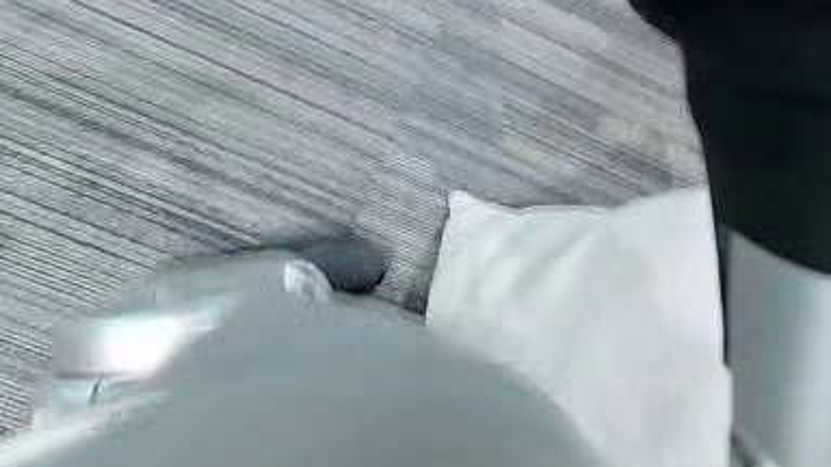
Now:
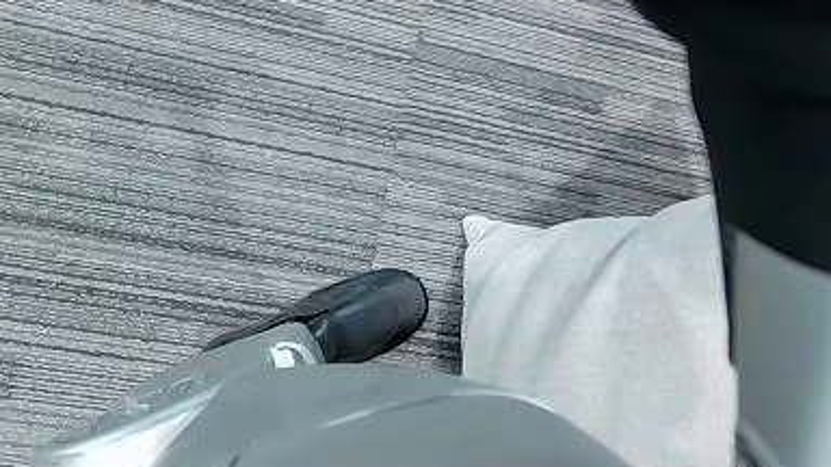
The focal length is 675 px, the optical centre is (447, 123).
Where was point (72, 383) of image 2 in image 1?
[56, 266]
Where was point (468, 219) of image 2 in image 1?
[453, 193]
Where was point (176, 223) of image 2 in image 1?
[184, 141]
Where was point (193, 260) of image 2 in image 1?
[193, 178]
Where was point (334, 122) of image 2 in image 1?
[348, 83]
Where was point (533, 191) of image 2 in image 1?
[518, 184]
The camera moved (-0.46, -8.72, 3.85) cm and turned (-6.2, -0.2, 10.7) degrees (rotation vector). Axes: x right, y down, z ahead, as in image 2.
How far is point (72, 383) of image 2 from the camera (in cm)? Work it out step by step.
In image 1: (56, 266)
Lens distortion: small
Corrected for the turn = (56, 266) rotated by (6.2, 0.2, -10.7) degrees = (94, 259)
Disparity in y = 259 - 383 = -124 px
Pixels from centre = 259 - 123 = 136 px
Depth = (focal length * move down - pixels from centre * move ahead) / disparity = (675 * (-8.72) - 136 * 3.85) / (-124) = (-5886 - 523.6) / (-124) = -6409.6 / (-124) = 51.7 cm
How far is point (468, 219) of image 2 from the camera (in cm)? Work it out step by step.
In image 1: (453, 193)
Lens distortion: small
Corrected for the turn = (453, 193) rotated by (6.2, 0.2, -10.7) degrees = (461, 118)
Disparity in y = 118 - 219 = -101 px
Pixels from centre = 118 - 123 = -5 px
Depth = (focal length * move down - pixels from centre * move ahead) / disparity = (675 * (-8.72) - (-5) * 3.85) / (-101) = (-5886 - (-19.25)) / (-101) = -5866.75 / (-101) = 58.1 cm
